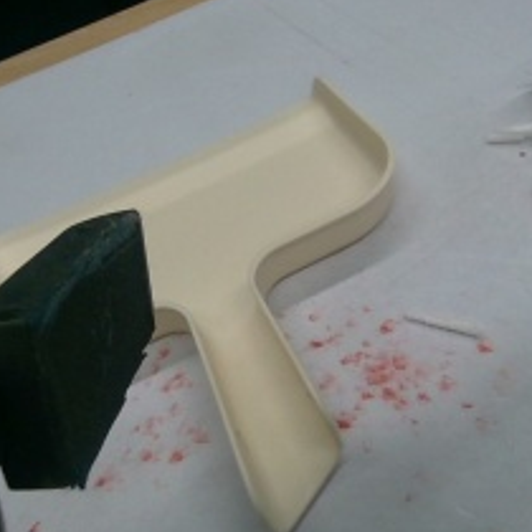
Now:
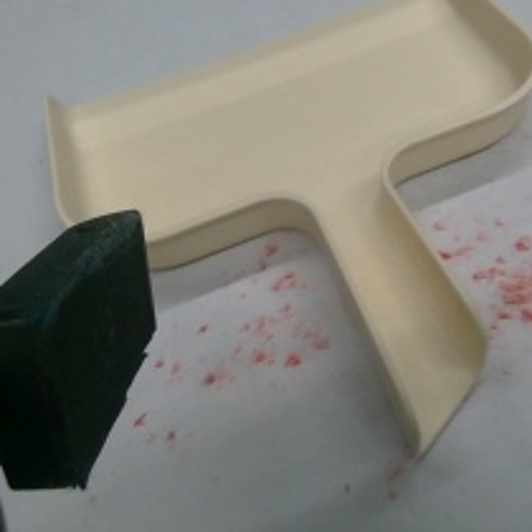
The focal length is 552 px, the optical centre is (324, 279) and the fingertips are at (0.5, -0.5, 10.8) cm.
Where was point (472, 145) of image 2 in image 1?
[345, 239]
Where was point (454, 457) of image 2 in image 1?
out of view
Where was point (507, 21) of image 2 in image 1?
[365, 124]
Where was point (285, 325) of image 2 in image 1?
[171, 423]
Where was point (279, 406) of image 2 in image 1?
[161, 502]
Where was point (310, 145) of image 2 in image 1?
[203, 253]
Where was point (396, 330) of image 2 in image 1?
[263, 420]
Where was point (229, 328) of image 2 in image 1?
[121, 431]
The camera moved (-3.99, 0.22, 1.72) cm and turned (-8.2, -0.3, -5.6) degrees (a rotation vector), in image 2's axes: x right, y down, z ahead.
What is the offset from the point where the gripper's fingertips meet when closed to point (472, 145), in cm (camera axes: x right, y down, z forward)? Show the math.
Same point in image 1: (345, 239)
Lens distortion: small
With the camera's turn undone = (345, 239) rotated by (8.2, 0.3, 5.6) degrees = (356, 161)
Parallax in x = 356 − 472 = -116 px
Pixels from centre = 356 − 324 = 32 px
Depth = (focal length × move right − pixels from centre × move ahead) / parallax = (552 × (-3.99) − 32 × 1.72) / (-116) = (-2202.48 − 55.04) / (-116) = -2257.52 / (-116) = 19.5 cm
Right of the camera = (x − centre x) × depth / focal length = (472 − 324) × 19.5 / 552 = 5.2 cm
Down from the camera = (y − centre y) × depth / focal length = (145 − 279) × 19.5 / 552 = -4.7 cm
Offset = (right, down, depth) − fingertips = (5.2, -4.7, 19.5) − (0.5, -0.5, 10.8) = (4.7, -4.2, 8.7) cm
Would closing now pinch that exact spot? no
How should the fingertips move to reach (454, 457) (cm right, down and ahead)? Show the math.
Same point in image 1: out of view, so can't triangulate
Depth ≈ 14.0 cm
Right of the camera = (x − centre x) × depth / focal length = (454 − 324) × 14.0 / 552 = 3.3 cm
Down from the camera = (y − centre y) × depth / focal length = (457 − 279) × 14.0 / 552 = 4.5 cm
Offset = (right, down, depth) − fingertips = (3.3, 4.5, 14.0) − (0.5, -0.5, 10.8) = (2.8, 5.0, 3.2) cm
Would closing now pinch that exact spot? no
